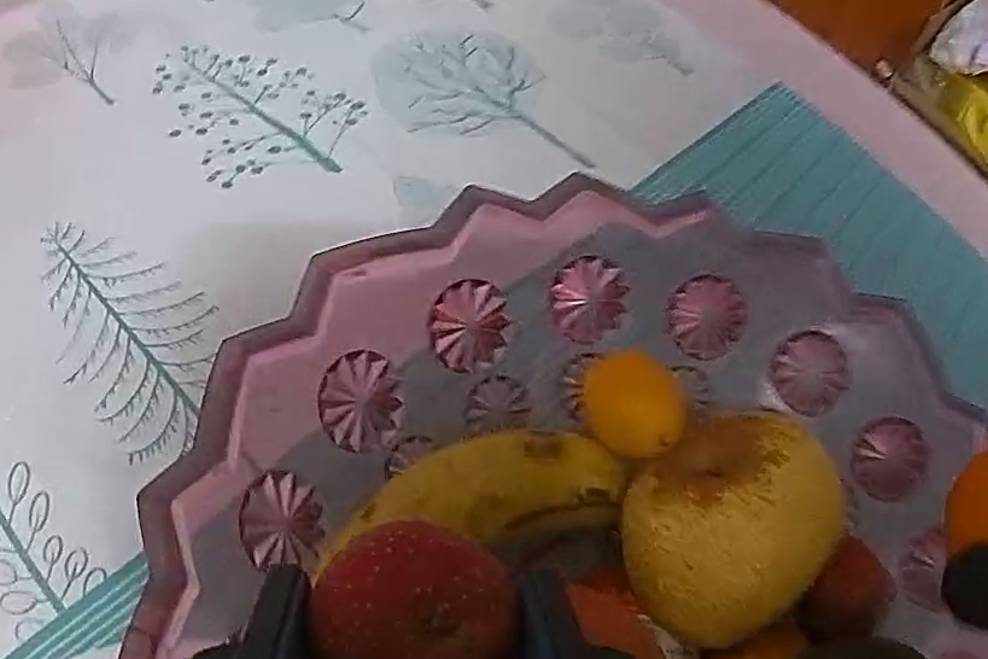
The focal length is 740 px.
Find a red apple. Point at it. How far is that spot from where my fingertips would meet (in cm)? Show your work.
Where the fingertips would meet: at (399, 594), depth ~ 13.1 cm
Red apple: at (415, 616), depth ~ 10.2 cm
Ahead = object depth - fingertip depth = 10.2 - 13.1 = -2.9 cm
Right of the fingertips ~ 0.2 cm
Down from the fingertips ~ -0.4 cm
Distance = sqrt(ahead**2 + right**2 + down**2) = sqrt((-2.9)**2 + 0.2**2 + (-0.4)**2) = 2.9 cm
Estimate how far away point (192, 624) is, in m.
0.163
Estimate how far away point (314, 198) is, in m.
0.308
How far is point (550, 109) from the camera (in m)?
0.347
